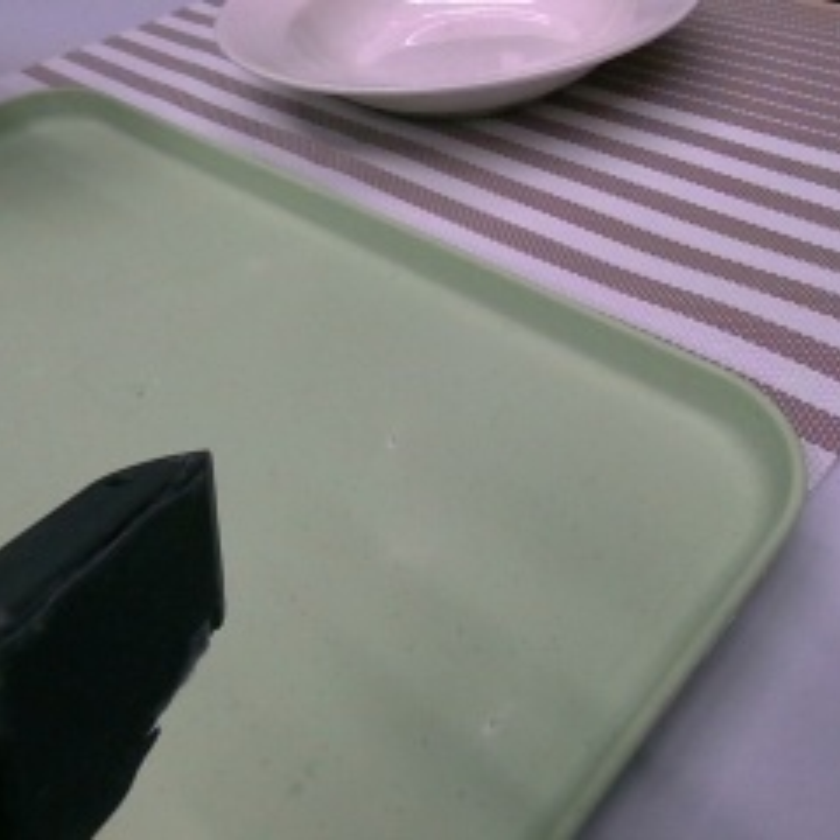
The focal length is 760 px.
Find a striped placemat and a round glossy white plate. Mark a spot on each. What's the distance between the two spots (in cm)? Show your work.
Striped placemat: at (764, 190), depth ≈ 26.2 cm
Round glossy white plate: at (414, 57), depth ≈ 35.1 cm
Difference across the image ≈ 15.9 cm
Depth difference = 35.1 − 26.2 = 8.9 cm
Distance = √(difference across the image² + depth difference²) = √(15.9² + 8.9²) = 18.2 cm
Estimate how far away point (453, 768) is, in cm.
13.9
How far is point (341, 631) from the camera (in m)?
0.160
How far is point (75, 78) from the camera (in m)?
0.385
